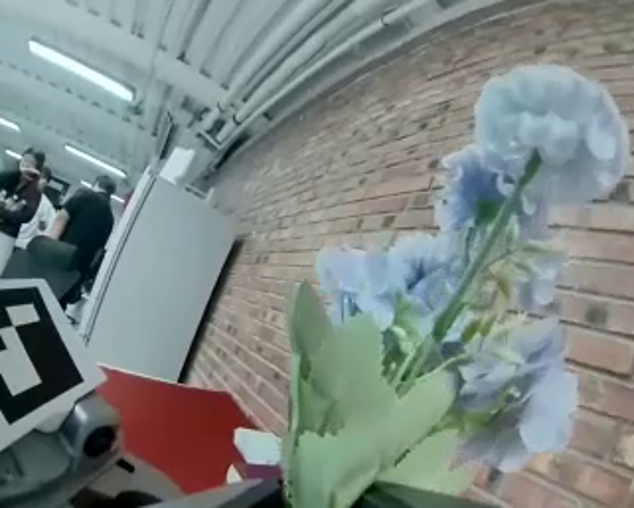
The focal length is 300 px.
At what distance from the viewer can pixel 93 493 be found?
0.089 metres

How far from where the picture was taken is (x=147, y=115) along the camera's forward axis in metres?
3.188

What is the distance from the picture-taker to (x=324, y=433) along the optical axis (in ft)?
0.275

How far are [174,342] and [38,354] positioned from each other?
1451mm

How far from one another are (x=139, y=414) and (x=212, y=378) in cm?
65.9

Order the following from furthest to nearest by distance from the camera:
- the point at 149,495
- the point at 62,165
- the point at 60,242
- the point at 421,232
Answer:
the point at 62,165
the point at 60,242
the point at 421,232
the point at 149,495

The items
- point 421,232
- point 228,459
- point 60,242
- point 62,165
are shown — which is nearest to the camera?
point 228,459

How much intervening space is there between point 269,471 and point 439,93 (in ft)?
3.755

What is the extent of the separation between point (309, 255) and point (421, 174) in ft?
1.472

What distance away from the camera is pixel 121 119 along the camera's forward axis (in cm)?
335.7

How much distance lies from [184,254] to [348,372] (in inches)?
57.74

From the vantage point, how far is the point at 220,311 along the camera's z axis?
145.8cm

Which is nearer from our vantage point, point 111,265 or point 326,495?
point 326,495

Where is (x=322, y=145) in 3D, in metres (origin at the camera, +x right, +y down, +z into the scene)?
(0.027, -0.506, 1.415)

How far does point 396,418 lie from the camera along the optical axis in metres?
0.087

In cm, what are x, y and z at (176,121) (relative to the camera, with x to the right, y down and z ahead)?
(-143.2, -144.1, 300.7)

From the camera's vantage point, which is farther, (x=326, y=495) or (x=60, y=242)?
(x=60, y=242)

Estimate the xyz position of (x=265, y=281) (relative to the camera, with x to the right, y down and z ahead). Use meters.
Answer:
(-0.208, 0.108, 1.202)

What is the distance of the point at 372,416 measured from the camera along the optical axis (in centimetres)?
8.6

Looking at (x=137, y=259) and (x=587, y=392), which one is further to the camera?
(x=137, y=259)

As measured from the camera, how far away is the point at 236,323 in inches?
49.06

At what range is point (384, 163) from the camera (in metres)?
0.966

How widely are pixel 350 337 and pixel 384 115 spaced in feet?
3.902
